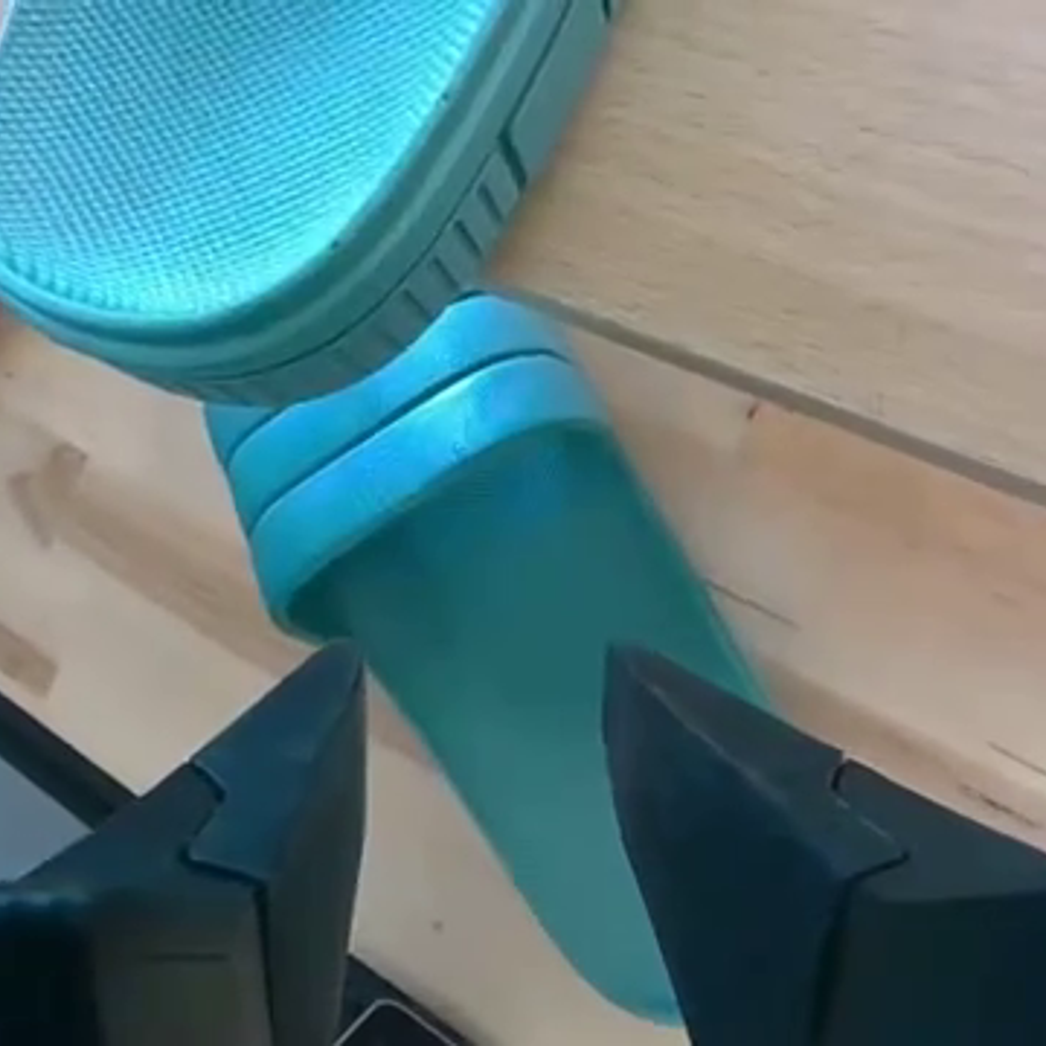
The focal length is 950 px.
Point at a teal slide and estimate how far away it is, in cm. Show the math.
Location: (463, 541)
Opposite edges: (415, 729), (690, 572)
Span in the image = sqrt((690 - 415)^2 + (729 - 572)^2) = 317 px
Actual span ≈ 9.3 cm
Depth = focal length * actual span / span in the image = 950 * 9.3 / 317 = 27.9 cm
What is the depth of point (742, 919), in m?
0.072
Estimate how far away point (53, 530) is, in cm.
34.9
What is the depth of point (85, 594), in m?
0.340
